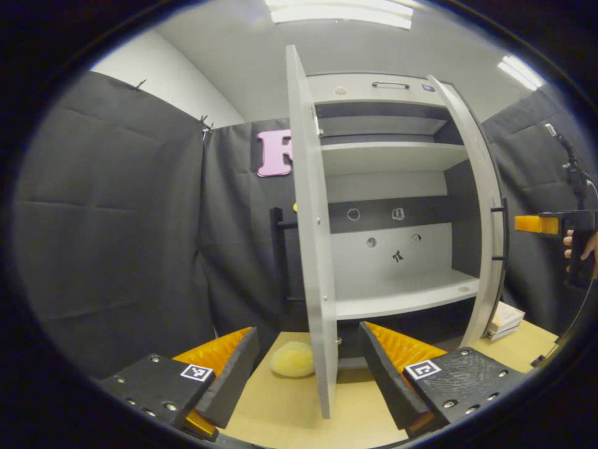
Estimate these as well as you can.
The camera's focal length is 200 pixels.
Q1. Estimate the camera's range to pixel 275,100.
[1] 1023.1 centimetres
[2] 218.7 centimetres
[3] 473.0 centimetres
[4] 101.1 centimetres
A1. 2

Q2. Can you tell me which is farther away, pixel 388,120 or pixel 390,224?
[1] pixel 390,224
[2] pixel 388,120
A2. 1

Q3. Please report the distance between the lens and pixel 455,224.
[1] 89.4 centimetres
[2] 134.1 centimetres
[3] 200.9 centimetres
[4] 59.7 centimetres
A3. 4

Q4. Give the depth of pixel 290,193 relative to the camera.
[1] 97.4 centimetres
[2] 21.0 centimetres
[3] 9.7 centimetres
[4] 45.2 centimetres
A4. 1

Q5. How far is pixel 400,349 from me, looking through this camera?
[1] 9.2 centimetres
[2] 4.8 centimetres
[3] 2.5 centimetres
[4] 1.3 centimetres
A5. 1

